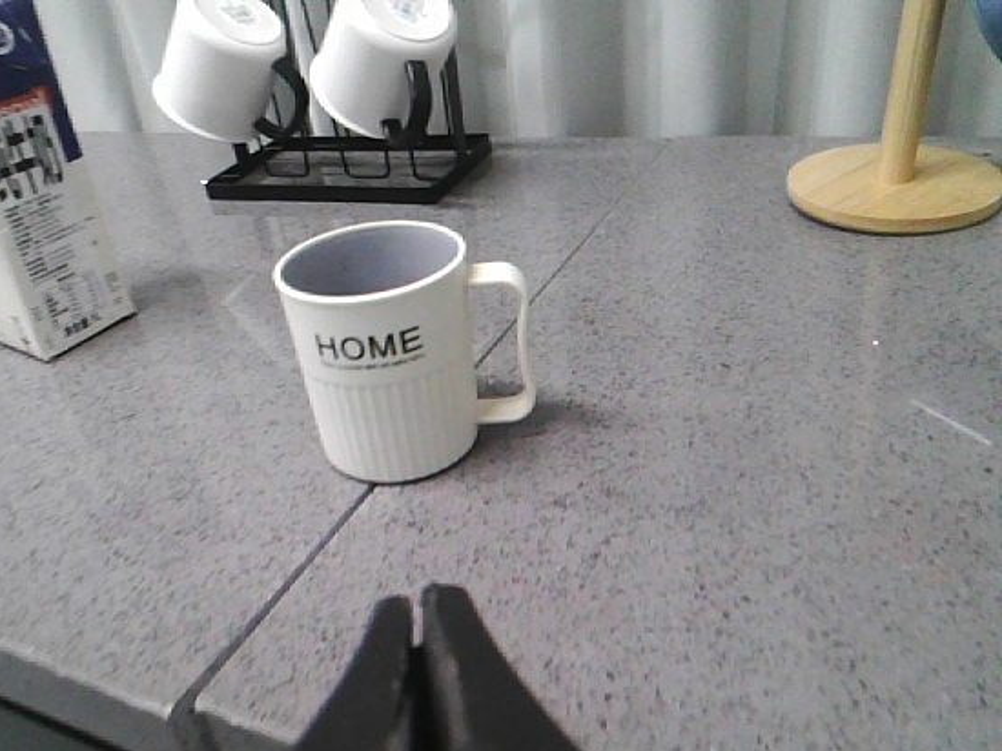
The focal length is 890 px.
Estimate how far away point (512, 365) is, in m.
0.478
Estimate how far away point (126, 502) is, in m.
0.427
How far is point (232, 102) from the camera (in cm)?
70.8
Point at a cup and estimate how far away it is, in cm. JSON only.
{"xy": [376, 308], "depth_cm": 34.7}
